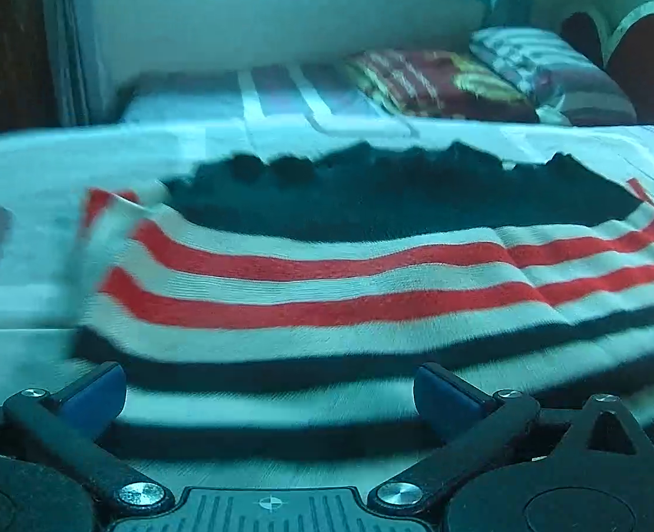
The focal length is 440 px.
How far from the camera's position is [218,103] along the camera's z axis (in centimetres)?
126.4

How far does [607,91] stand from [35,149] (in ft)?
5.420

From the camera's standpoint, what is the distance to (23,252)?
247 millimetres

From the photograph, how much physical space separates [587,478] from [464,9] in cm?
209.9

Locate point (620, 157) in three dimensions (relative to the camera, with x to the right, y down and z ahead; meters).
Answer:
(0.377, -0.133, 0.450)

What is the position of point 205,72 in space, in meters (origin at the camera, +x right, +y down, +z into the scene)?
(-0.462, -0.766, 1.554)

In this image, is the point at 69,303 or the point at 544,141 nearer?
the point at 69,303

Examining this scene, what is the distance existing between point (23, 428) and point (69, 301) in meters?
0.172

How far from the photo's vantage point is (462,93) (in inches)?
47.09

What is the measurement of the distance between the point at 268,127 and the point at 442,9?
1.716 meters

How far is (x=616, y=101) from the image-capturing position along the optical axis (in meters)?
1.233

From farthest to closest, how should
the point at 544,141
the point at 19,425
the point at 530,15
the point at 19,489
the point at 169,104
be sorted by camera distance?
the point at 530,15 > the point at 169,104 > the point at 544,141 > the point at 19,425 > the point at 19,489

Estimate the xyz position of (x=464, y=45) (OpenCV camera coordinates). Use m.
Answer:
(0.651, -0.991, 1.738)

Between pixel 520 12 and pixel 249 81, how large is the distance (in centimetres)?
131.8

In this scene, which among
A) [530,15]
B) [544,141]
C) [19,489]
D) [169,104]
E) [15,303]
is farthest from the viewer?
[530,15]

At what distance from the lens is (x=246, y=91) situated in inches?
54.28

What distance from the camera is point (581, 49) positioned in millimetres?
1597

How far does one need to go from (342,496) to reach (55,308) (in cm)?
21.7

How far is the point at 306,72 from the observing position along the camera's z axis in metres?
1.584

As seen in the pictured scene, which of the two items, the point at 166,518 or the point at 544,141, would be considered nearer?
the point at 166,518

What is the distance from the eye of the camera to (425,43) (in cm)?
173.8

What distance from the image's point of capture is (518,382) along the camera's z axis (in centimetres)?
17.4

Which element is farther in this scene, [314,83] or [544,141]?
[314,83]
